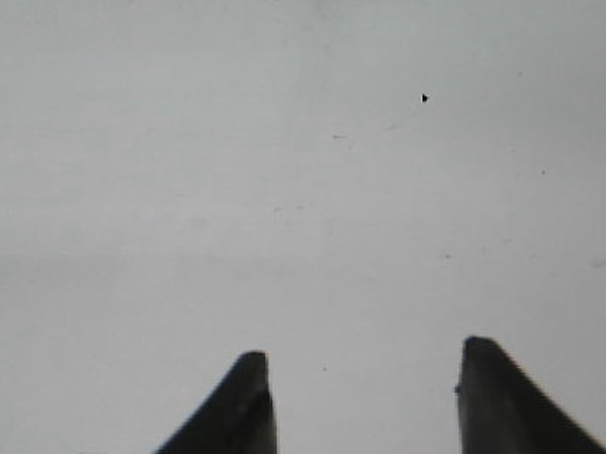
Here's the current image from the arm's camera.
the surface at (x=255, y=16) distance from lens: 17.6 inches
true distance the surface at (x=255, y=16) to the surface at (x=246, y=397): 15.1 inches
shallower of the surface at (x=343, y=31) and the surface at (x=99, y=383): The surface at (x=99, y=383)
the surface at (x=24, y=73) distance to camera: 17.3 inches
